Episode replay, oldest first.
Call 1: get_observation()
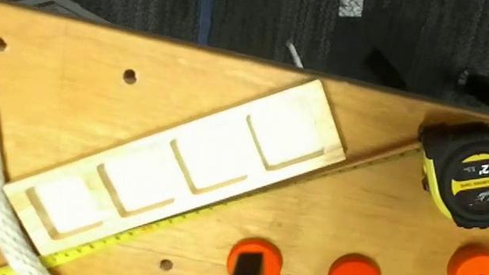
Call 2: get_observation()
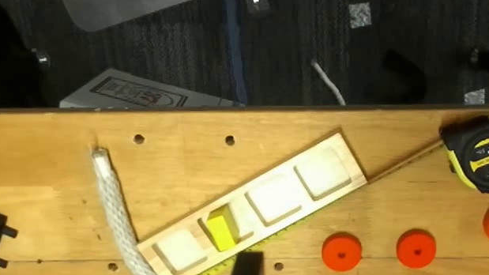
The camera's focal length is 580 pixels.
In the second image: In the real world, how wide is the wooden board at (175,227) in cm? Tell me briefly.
Something like 5.4 cm.

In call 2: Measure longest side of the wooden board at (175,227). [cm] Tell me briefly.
It comes to about 21.9 cm.

